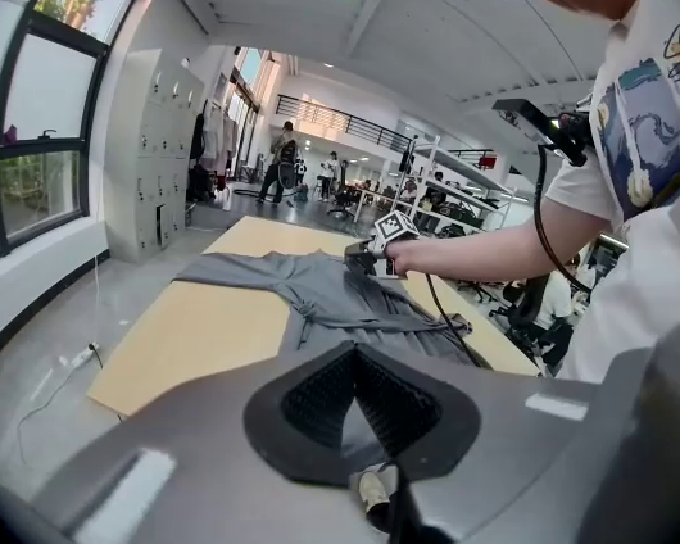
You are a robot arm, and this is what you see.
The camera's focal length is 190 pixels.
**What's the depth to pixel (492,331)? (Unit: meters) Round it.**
Somewhere near 0.56 m.

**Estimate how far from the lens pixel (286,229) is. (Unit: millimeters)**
The camera is 971 mm from pixel (286,229).

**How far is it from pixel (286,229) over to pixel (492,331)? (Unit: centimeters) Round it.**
About 100 cm.

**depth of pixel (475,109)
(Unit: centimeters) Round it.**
185 cm from the camera.

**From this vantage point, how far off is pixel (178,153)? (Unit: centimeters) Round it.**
Roughly 149 cm from the viewpoint.

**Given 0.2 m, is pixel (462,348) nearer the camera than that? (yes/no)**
No

